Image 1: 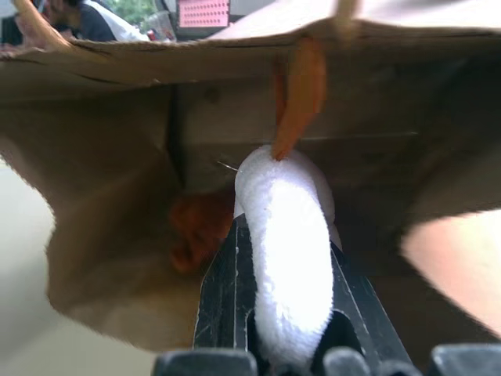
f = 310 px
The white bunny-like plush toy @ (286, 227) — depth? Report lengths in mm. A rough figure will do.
60 mm
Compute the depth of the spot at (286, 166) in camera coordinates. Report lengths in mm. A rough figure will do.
71 mm
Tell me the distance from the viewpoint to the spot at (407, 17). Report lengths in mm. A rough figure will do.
69 mm
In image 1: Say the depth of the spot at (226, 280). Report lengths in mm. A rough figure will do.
60 mm
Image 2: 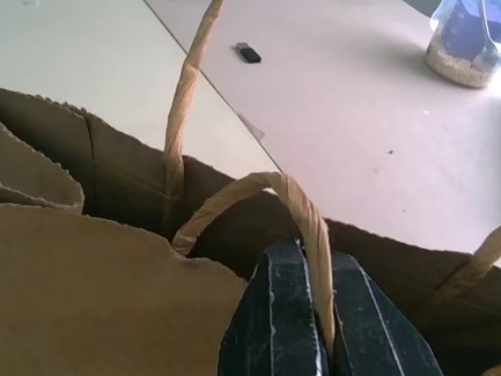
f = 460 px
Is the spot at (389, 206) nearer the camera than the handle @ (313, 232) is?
no
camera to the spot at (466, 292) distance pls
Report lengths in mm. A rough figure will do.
104 mm
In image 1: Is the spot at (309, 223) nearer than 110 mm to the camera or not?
yes
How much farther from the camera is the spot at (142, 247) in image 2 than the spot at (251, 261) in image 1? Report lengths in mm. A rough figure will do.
47 mm
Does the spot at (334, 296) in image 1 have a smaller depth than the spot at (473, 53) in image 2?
yes
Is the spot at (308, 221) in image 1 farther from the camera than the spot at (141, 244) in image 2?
no
